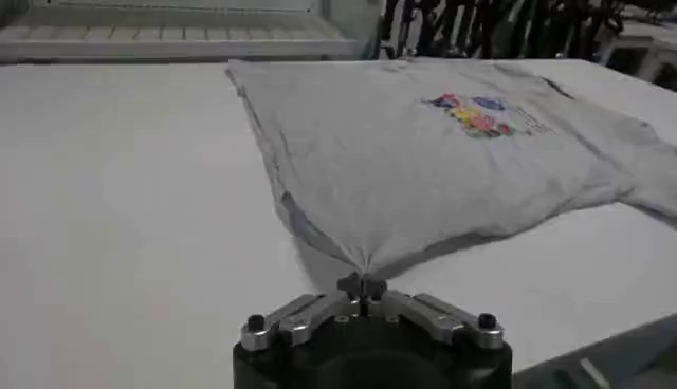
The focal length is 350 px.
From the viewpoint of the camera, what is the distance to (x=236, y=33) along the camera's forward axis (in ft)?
3.298

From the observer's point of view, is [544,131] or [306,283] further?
[544,131]

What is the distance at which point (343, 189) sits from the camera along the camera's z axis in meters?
0.339

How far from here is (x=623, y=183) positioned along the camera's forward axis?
39.8cm

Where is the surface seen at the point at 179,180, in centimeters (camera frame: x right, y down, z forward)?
(-15.5, -1.8, 33.8)

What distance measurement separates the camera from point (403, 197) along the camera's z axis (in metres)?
0.339

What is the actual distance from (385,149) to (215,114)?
225 mm

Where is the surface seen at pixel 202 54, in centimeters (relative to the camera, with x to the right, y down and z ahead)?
(-36.0, -38.1, 91.4)

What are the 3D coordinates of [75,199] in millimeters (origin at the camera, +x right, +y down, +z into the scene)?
(-231, 0, 303)

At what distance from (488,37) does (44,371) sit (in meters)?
1.643

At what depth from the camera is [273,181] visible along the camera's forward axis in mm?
349

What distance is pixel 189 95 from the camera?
0.491 m

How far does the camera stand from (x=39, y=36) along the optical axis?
0.826 m

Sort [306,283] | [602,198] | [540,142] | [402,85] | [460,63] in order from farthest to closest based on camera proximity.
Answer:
[460,63] → [402,85] → [540,142] → [602,198] → [306,283]

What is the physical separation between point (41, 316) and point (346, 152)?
29.2 cm

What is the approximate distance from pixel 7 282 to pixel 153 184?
5.03 inches

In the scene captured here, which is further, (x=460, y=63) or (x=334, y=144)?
(x=460, y=63)

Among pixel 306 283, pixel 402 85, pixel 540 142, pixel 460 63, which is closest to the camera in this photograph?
pixel 306 283

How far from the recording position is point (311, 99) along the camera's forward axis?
51.0cm

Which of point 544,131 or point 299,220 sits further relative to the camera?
point 544,131

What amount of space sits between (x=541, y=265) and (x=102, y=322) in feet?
1.074

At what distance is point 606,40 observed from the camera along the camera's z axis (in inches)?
57.21

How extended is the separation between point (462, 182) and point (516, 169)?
82 mm
